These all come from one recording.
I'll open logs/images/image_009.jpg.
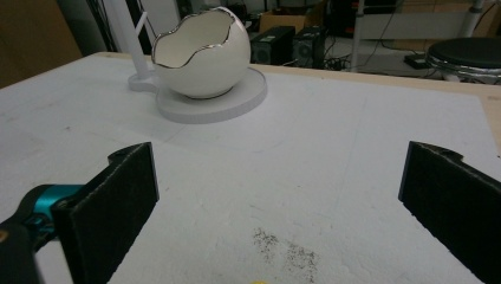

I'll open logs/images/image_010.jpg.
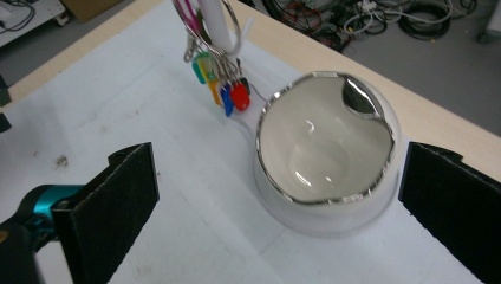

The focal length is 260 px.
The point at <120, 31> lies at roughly 49 centimeters from the camera.
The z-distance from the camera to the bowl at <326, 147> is 30 centimeters.
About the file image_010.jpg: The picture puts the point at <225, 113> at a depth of 34 centimeters.
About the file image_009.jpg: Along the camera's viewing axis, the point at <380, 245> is 18 centimeters out.
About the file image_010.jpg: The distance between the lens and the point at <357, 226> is 26 centimeters.
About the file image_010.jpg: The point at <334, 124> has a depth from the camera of 28 centimeters.
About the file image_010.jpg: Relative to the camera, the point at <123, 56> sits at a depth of 46 centimeters.
